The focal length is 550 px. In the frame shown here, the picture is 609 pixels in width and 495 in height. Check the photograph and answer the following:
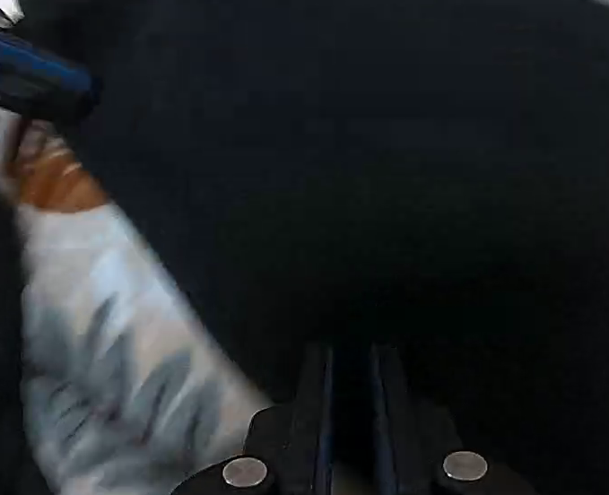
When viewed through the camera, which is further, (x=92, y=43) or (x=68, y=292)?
(x=92, y=43)

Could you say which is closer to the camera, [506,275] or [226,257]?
[506,275]

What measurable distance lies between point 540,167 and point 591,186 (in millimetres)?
13

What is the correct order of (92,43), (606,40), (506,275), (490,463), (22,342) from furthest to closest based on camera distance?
(92,43) > (22,342) > (606,40) > (506,275) > (490,463)

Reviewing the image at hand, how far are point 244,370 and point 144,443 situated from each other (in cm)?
3.5

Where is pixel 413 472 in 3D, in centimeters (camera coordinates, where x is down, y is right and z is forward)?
(3.3, 1.5, 7.5)

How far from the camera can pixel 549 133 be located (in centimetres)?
11.9

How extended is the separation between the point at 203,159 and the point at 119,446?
82 mm

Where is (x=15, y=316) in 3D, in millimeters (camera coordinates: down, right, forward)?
(23, -95, 164)

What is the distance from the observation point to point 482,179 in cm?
11.8

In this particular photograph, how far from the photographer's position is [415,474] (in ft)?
0.25

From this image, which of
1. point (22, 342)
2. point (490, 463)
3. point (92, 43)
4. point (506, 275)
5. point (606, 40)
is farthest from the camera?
point (92, 43)

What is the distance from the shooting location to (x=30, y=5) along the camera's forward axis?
0.21m

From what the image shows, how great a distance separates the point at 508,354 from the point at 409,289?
0.03 m

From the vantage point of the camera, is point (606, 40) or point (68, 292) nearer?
point (606, 40)

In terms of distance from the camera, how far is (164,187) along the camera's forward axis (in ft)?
0.51

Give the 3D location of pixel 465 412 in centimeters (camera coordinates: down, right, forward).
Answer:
(3.1, 3.0, 9.9)

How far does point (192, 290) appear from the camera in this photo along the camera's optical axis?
0.14 m

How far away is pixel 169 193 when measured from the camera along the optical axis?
154 millimetres

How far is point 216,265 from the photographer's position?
13.8 centimetres

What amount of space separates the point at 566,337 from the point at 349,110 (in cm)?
7.9

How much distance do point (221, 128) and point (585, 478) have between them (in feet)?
0.42

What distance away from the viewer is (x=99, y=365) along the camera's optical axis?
14.9 cm
